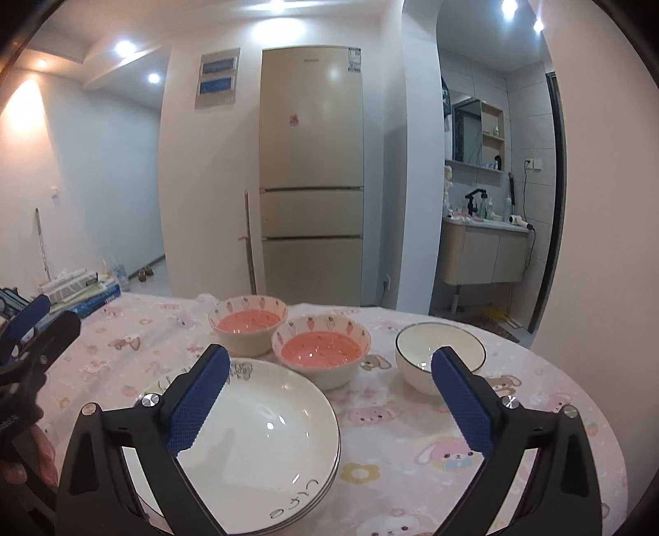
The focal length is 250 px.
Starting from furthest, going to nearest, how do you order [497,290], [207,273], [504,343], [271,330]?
[497,290] > [207,273] > [504,343] > [271,330]

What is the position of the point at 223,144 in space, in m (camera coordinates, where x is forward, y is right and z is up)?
(1.475, -0.728, 0.906)

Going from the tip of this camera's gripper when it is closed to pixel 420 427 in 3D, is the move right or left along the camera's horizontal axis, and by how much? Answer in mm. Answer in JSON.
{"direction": "right", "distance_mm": 99}

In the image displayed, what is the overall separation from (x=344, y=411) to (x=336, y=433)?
0.070 meters

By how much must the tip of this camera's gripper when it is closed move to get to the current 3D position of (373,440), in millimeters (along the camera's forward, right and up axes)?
(87, 45, -131)

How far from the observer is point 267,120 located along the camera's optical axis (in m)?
1.046

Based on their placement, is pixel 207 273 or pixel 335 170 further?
pixel 207 273

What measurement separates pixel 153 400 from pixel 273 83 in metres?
1.372

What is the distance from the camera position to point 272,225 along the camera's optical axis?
4.020ft

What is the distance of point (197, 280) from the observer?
5.835ft

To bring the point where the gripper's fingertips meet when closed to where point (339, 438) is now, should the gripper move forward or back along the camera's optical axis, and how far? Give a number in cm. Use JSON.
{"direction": "forward", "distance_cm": 5.3}

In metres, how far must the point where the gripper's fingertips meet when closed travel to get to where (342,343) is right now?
0.223

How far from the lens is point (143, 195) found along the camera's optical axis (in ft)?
8.690

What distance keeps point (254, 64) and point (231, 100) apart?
0.327 m

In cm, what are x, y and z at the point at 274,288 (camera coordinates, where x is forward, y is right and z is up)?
(133.4, -28.7, -6.8)

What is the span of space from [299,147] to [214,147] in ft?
2.626

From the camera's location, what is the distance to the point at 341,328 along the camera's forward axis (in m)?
0.348

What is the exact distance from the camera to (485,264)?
1.465 metres

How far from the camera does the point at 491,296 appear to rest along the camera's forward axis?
2.040m

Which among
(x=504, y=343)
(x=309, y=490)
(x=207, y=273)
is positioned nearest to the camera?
(x=309, y=490)

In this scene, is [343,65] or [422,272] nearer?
[343,65]

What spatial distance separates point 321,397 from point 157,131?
415.6cm

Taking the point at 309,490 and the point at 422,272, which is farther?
the point at 422,272

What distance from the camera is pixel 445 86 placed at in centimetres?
112.5

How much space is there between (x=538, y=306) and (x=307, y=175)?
1960mm

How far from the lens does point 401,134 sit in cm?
126.3

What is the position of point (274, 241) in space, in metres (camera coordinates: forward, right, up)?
(1.248, -0.270, 0.170)
